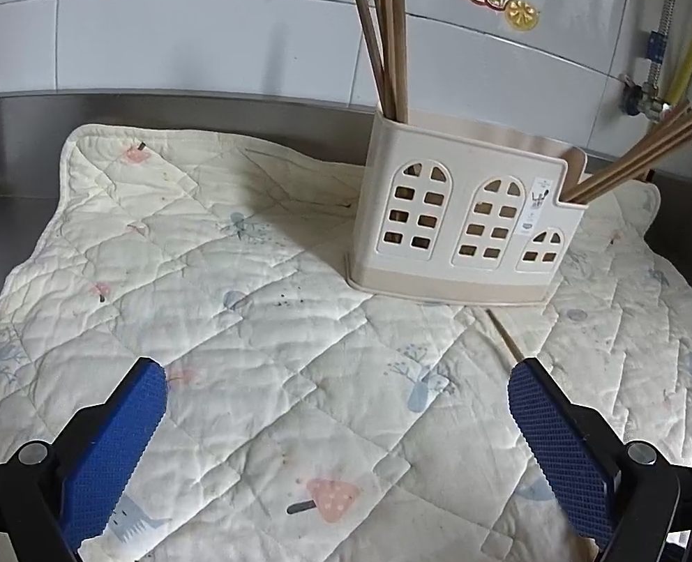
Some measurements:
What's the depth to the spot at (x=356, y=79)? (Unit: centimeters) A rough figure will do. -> Approximately 42 centimeters.
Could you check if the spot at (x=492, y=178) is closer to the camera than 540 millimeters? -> yep
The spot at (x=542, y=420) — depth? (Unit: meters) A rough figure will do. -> 0.09 meters, roughly.
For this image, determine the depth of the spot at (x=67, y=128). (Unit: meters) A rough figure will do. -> I'd estimate 0.37 meters.
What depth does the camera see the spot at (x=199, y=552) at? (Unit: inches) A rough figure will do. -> About 6 inches.
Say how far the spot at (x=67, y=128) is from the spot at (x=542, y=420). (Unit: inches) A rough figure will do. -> Best guess: 19 inches.
